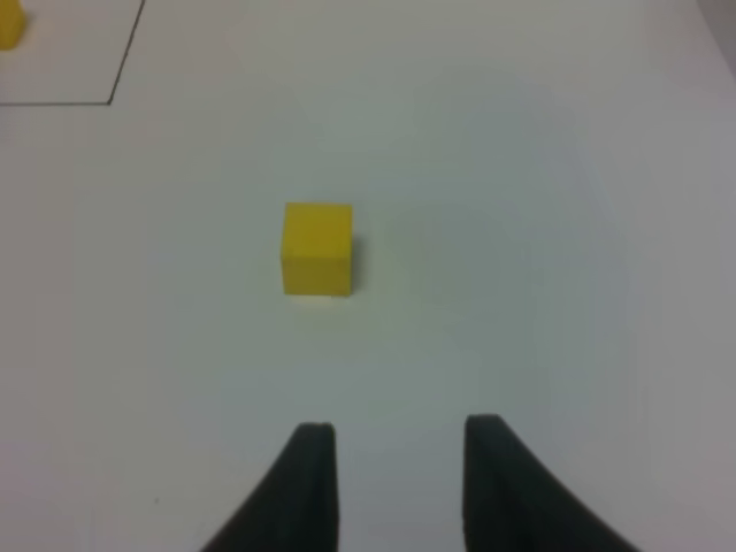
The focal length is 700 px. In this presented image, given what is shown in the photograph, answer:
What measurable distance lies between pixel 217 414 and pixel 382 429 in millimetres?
87

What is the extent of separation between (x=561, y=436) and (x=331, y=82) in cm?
31.5

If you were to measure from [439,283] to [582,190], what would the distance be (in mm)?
133

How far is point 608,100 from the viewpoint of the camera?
0.543 meters

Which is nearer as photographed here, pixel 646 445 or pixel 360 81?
pixel 646 445

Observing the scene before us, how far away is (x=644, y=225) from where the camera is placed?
46.7cm

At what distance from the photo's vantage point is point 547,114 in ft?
1.738

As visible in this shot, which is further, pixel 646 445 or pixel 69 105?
pixel 69 105

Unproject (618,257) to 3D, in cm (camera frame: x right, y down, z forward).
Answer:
(15.8, -1.3, 45.0)

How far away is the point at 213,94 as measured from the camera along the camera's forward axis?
0.523m

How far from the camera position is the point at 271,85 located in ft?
1.748

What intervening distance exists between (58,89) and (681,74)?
1.577 feet

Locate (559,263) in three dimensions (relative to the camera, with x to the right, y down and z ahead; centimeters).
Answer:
(12.0, -0.8, 44.5)

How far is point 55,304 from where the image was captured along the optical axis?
40.7cm

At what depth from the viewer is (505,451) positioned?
0.103 meters

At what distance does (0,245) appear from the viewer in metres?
0.430
